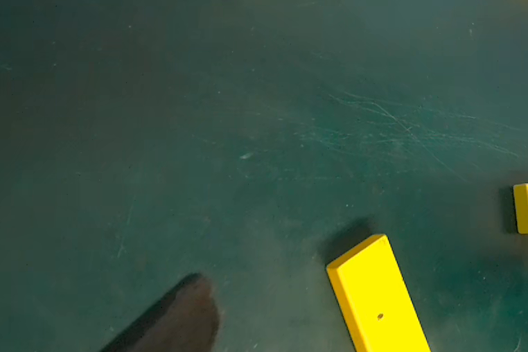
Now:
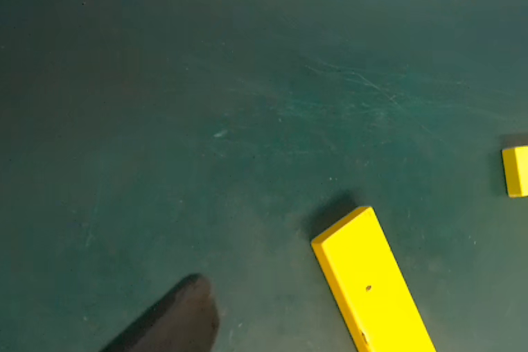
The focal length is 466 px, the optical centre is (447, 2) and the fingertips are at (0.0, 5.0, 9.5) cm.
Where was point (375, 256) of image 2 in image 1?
[387, 284]
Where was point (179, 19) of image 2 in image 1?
[213, 45]
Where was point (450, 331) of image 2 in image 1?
out of view
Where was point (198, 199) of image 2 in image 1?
[222, 219]
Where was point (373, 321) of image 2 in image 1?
[382, 350]
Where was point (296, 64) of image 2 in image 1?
[319, 92]
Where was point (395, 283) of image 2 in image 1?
[406, 313]
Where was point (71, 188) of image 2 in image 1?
[107, 200]
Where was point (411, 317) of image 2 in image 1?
[421, 348]
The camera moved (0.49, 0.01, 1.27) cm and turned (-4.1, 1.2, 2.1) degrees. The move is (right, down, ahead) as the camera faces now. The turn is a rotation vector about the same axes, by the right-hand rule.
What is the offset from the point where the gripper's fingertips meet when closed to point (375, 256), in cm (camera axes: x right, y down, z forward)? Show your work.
In image 1: (387, 284)
Lens distortion: small
Corrected for the turn = (387, 284) rotated by (4.1, -1.2, -2.1) degrees = (389, 243)
Parallax in x = 389 - 375 = 14 px
Pixels from centre = 389 - 447 = -58 px
Depth = (focal length × move right - pixels from centre × move ahead) / parallax = (466 × 0.49 - (-58) × 1.27) / 14 = (228.34 - (-73.66)) / 14 = 302 / 14 = 21.6 cm
Right of the camera ≈ -3.3 cm
Down from the camera ≈ 11.0 cm
From the fingertips = (right, down, depth) - fingertips = (-3.3, 11.0, 21.6) - (0.0, 5.0, 9.5) = (-3.3, 6.0, 12.1) cm
Would closing now pinch that exact spot? no
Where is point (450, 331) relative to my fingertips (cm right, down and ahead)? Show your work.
In image 1: out of view, so can't triangulate
Depth by eye ≈ 24.8 cm
Right of the camera ≈ 0.2 cm
Down from the camera ≈ 16.4 cm
From the fingertips = (right, down, depth) - fingertips = (0.2, 16.4, 24.8) - (0.0, 5.0, 9.5) = (0.2, 11.4, 15.3) cm
Would closing now pinch that exact spot? no
